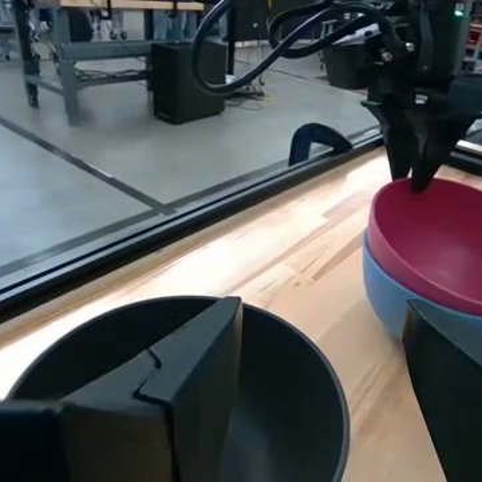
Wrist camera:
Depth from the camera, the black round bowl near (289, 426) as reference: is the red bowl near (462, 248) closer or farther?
farther

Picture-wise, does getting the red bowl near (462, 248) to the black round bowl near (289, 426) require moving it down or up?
down

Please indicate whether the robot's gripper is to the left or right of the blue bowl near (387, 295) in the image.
left

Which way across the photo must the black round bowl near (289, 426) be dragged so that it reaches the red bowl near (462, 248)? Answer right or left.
right

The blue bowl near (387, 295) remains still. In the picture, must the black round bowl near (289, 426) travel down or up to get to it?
up

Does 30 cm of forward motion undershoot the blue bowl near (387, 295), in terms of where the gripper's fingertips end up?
no

